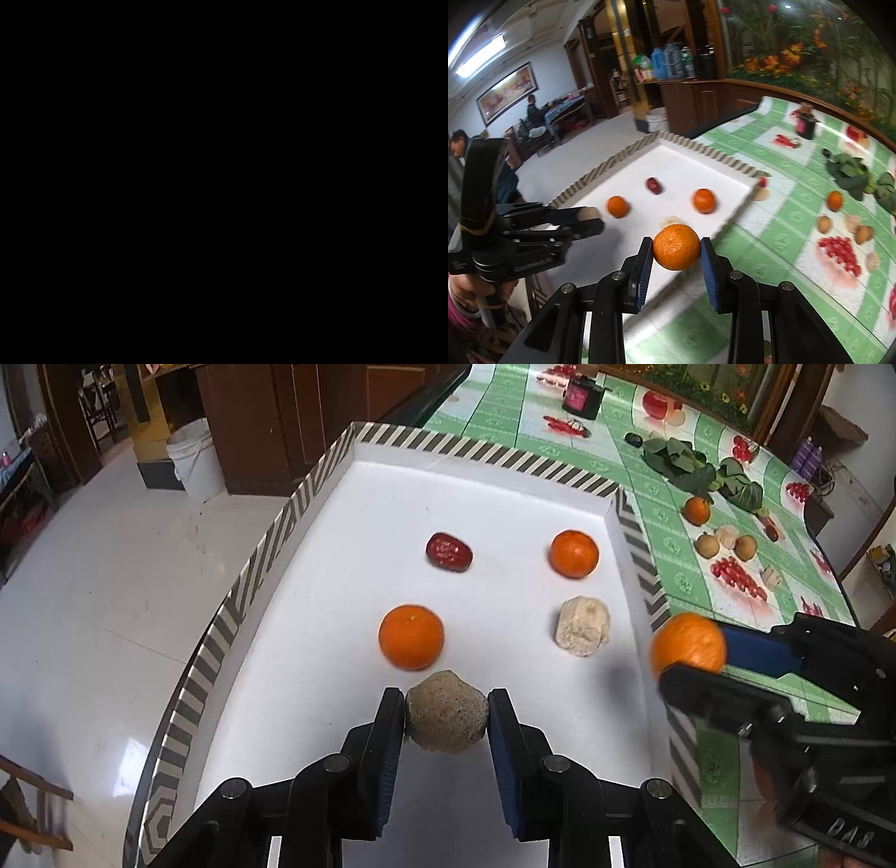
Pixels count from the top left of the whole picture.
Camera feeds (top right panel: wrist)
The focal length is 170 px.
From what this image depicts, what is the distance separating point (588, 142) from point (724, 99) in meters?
2.258

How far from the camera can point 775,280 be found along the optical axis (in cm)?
15.4

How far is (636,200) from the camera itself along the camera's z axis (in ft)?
0.870

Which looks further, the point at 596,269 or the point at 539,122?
the point at 539,122

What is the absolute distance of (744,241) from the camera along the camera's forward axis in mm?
196

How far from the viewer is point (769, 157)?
0.988 feet

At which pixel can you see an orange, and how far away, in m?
(676,246), 0.109 m

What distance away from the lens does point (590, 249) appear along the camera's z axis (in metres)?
0.215

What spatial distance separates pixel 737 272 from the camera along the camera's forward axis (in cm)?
7.9

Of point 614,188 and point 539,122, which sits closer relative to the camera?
point 614,188

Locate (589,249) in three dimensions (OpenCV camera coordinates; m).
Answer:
(-0.117, 0.071, 0.215)

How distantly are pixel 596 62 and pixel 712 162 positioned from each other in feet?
12.516

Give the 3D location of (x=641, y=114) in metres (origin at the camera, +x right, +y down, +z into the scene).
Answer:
(-0.433, -1.148, 2.101)

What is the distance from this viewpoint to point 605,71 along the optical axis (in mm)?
2690

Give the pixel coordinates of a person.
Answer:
[458,146]

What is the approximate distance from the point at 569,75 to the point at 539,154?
232.0 cm

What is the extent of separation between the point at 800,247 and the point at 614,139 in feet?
8.643

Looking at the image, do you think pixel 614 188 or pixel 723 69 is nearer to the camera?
pixel 614 188

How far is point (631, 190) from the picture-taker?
280mm
